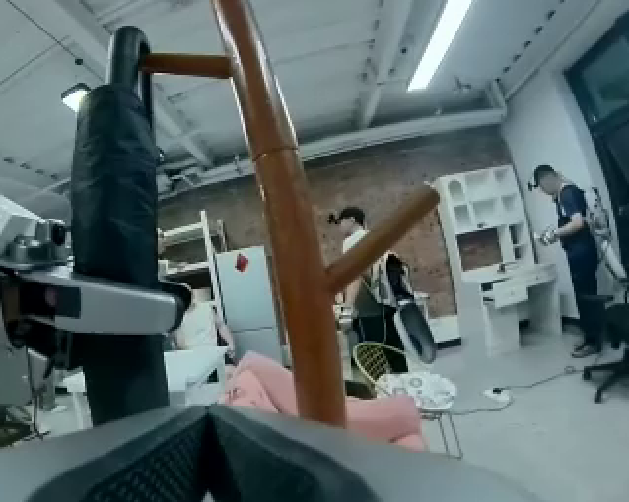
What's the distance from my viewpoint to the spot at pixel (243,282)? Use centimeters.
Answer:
About 264 cm from the camera.
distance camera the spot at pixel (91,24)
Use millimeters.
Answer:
1080 mm from the camera.
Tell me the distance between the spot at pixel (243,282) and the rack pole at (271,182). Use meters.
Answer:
Somewhere around 2.56 m.
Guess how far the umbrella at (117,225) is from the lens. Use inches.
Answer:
About 6 in.
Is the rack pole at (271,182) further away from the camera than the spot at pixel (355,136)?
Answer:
No
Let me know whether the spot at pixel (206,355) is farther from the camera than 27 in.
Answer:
Yes
